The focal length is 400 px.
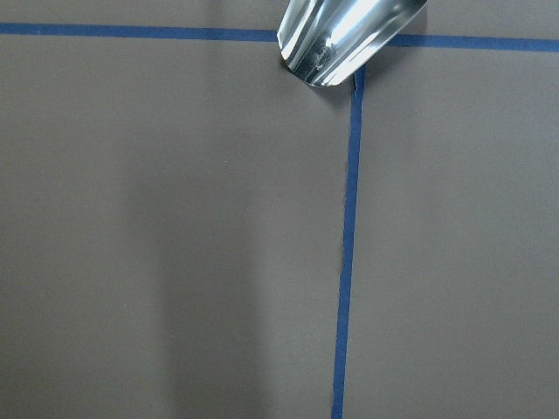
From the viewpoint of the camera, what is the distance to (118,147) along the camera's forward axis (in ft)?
1.194

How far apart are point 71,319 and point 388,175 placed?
1.048 ft

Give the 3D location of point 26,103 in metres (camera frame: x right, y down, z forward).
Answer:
(-0.231, -0.096, 0.367)

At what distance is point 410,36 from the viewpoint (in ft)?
1.115

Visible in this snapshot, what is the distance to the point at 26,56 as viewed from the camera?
364mm

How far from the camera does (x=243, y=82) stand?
352 millimetres

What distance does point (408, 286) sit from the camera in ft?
1.166

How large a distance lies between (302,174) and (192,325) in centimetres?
17.1

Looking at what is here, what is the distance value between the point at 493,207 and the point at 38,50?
425 mm

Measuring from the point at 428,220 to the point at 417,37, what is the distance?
0.156 metres

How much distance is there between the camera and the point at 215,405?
375mm

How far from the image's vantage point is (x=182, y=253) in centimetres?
36.7

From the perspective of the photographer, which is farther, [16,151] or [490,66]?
[16,151]

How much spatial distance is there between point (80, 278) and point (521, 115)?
0.415m

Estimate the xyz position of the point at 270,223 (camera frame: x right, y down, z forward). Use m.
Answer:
(-0.009, 0.014, 0.360)

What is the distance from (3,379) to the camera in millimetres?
387

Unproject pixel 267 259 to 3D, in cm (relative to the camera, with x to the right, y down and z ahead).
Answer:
(-1.2, 4.6, 36.2)

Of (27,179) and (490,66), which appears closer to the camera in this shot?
(490,66)

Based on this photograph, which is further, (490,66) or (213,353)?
(213,353)

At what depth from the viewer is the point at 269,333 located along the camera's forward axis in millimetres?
367

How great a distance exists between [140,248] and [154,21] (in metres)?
0.202
